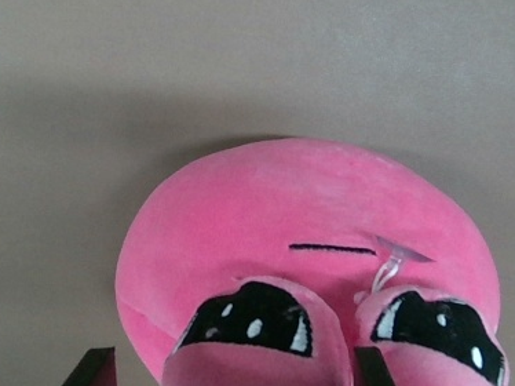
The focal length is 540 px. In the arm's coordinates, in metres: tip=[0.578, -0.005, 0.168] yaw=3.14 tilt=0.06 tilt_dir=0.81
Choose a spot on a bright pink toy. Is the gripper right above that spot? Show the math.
Bright pink toy: at (282, 254)
Spot straight below the gripper: (234, 367)
Error right in the image: about 0.015 m
Error up in the image: about 0.021 m
Image right, in the arm's axes = (cos(yaw), sin(yaw)) = (cos(3.14), sin(3.14)) = (-1.000, 0.002)
Image up, in the arm's axes = (-sin(yaw), cos(yaw)) = (-0.002, -1.000)
Move = error right * image right + error up * image up = 0.015 * (-1.000, 0.002) + 0.021 * (-0.002, -1.000) = (-0.015, -0.021) m
Goal = tip + move = (0.578, -0.005) + (-0.015, -0.021) = (0.563, -0.026) m
Length of the move = sqrt((-0.015)^2 + (-0.021)^2) = 0.026 m
Lined up (within 0.02 m)? 0.026 >= 0.02, so no
